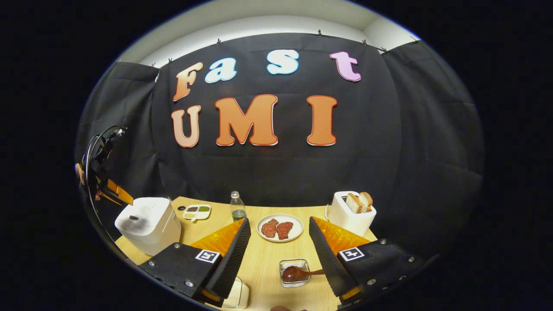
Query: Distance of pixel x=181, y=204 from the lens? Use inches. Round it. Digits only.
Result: 28
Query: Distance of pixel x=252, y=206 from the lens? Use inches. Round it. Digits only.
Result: 29
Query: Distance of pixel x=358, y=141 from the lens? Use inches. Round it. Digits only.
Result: 28
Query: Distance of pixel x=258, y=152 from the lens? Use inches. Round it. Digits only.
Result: 30
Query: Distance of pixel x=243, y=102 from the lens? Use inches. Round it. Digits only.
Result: 27
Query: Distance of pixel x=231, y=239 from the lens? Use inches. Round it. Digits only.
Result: 4
